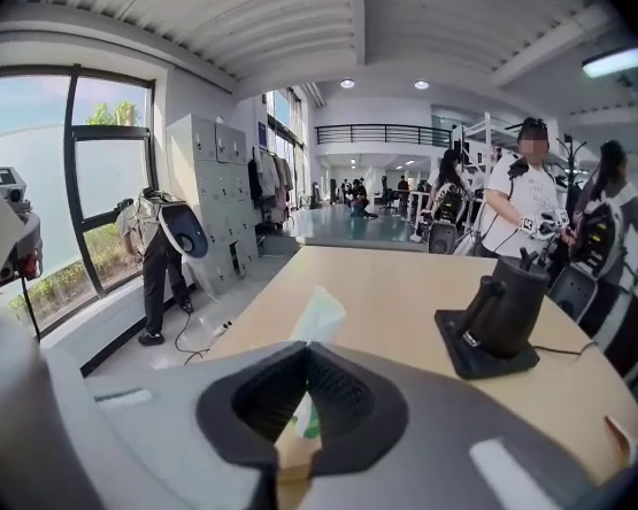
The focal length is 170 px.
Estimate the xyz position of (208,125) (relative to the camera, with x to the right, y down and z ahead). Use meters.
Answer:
(-1.078, -1.298, 1.298)

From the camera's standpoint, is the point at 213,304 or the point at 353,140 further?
the point at 353,140

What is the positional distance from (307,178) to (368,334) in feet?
17.491

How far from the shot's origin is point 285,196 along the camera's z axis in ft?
10.765

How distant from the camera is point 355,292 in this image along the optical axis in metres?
0.485

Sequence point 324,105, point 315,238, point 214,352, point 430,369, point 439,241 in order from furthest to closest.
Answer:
point 324,105 > point 315,238 > point 439,241 > point 214,352 > point 430,369

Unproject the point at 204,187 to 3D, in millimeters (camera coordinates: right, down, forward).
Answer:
(-1091, -650, 1402)

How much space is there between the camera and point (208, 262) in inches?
62.41

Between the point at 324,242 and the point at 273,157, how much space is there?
176.0cm

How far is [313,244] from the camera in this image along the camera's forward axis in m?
2.692

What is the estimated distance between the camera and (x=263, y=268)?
7.775 ft

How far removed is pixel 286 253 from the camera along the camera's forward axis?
282.4 centimetres

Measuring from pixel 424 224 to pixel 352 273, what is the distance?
6.635 ft

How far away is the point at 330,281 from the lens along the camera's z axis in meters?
0.543

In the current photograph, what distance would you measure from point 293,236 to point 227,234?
1.203 metres

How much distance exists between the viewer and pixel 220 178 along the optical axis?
159.1 cm

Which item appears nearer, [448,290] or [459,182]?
[448,290]
